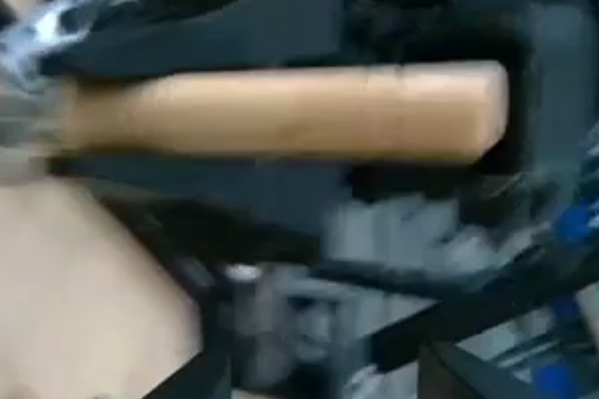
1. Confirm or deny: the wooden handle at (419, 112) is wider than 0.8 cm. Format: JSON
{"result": true}
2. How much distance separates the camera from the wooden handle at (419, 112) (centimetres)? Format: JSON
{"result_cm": 13.6}
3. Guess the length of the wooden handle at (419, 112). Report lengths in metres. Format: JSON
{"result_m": 0.095}
